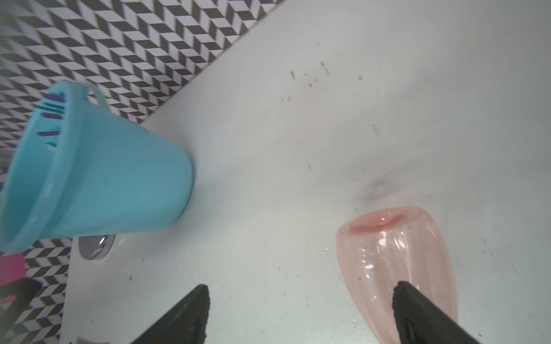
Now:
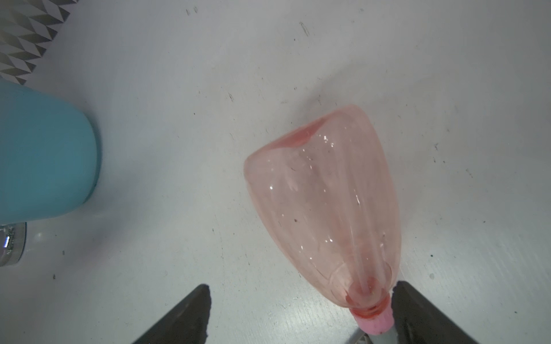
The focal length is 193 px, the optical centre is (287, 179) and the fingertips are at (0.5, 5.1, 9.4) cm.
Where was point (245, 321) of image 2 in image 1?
out of view
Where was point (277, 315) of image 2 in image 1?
out of view
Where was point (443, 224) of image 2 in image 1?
[492, 309]
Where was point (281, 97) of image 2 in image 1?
[351, 175]
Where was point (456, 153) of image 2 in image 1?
[504, 251]
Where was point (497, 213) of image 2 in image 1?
[544, 312]
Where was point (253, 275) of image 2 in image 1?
[311, 317]
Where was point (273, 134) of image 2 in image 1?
[342, 202]
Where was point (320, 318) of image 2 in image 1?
out of view
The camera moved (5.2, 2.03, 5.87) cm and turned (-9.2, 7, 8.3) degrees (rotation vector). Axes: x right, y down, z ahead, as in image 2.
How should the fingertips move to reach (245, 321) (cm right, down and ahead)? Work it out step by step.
In image 1: out of view, so can't triangulate
Depth by eye: about 19.4 cm
Right of the camera: about -4.3 cm
Down from the camera: about 13.5 cm
Offset = (right, down, depth) - fingertips = (-4.3, 13.5, 19.4) - (0.5, 5.1, 9.4) = (-4.8, 8.4, 10.0) cm
Would closing now pinch that exact spot? no
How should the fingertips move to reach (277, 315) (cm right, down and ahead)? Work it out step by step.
In image 1: out of view, so can't triangulate
Depth by eye: about 18.3 cm
Right of the camera: about -1.1 cm
Down from the camera: about 12.1 cm
Offset = (right, down, depth) - fingertips = (-1.1, 12.1, 18.3) - (0.5, 5.1, 9.4) = (-1.6, 7.0, 8.9) cm
Would closing now pinch that exact spot? no
